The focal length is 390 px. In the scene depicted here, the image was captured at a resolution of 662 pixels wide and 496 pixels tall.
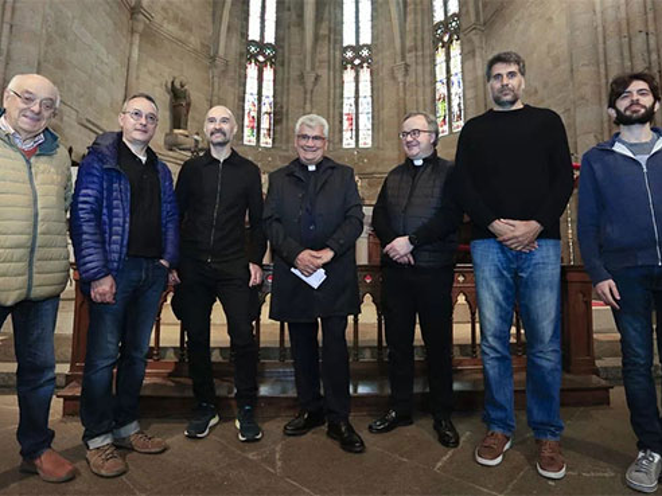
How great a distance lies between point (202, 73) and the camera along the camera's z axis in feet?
42.2

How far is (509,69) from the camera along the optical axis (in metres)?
1.86

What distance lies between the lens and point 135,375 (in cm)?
198

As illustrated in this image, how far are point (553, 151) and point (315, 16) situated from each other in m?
15.2

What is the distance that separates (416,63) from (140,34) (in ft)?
28.1

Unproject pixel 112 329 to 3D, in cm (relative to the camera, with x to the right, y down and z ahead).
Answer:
(-104, 39, 185)

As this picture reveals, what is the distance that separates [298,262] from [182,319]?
74 centimetres

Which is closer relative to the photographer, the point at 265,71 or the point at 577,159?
the point at 577,159

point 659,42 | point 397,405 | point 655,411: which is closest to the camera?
point 655,411

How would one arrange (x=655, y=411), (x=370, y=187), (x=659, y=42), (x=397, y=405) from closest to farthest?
1. (x=655, y=411)
2. (x=397, y=405)
3. (x=659, y=42)
4. (x=370, y=187)

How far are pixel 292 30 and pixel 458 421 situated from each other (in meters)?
15.6

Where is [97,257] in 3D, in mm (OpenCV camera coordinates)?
(-1028, 42, 1726)

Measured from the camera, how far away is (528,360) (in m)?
1.88

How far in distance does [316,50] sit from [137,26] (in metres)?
6.41

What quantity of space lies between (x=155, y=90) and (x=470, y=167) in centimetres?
1154

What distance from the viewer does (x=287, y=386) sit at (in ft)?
8.64

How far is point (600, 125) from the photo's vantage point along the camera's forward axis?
686 cm

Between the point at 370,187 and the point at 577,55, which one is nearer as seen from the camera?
the point at 577,55

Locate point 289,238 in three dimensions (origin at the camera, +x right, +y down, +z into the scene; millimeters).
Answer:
(-219, -50, 2077)

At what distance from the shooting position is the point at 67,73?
7815 mm

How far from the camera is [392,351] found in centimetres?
220

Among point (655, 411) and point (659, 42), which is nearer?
point (655, 411)

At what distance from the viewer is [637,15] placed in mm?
6305
